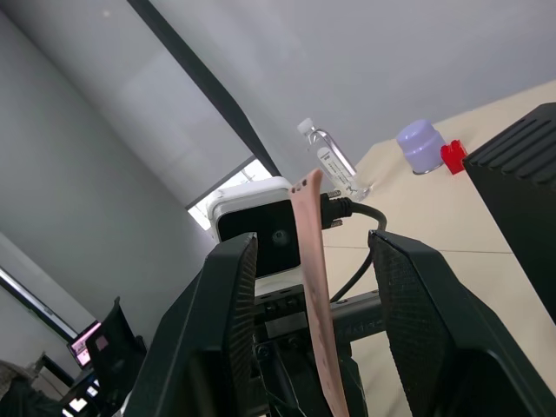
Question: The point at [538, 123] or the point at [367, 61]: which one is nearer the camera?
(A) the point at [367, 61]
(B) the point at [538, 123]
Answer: B

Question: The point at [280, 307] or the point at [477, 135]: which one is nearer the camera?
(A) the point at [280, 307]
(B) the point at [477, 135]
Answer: A

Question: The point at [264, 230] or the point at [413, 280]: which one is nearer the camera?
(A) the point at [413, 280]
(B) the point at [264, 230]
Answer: A

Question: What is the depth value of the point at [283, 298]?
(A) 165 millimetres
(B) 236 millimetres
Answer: A

